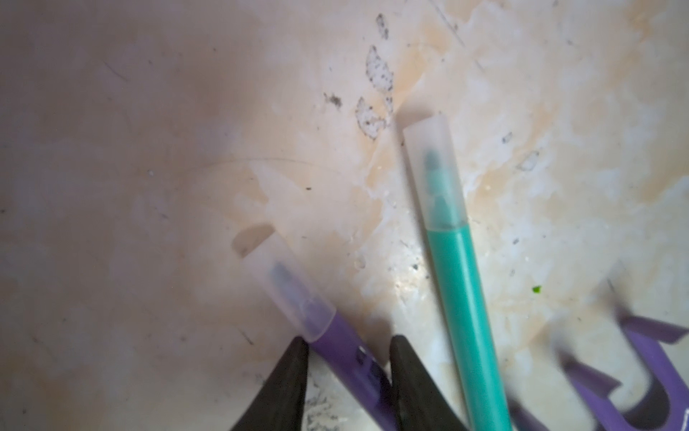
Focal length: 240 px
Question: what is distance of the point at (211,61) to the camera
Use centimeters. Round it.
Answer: roughly 8 cm

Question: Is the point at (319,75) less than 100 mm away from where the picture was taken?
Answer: yes

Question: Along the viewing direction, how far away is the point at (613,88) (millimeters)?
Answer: roughly 94 mm

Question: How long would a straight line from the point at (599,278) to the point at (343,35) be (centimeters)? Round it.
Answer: roughly 14 cm

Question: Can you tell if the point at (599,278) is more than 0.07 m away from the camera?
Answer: yes

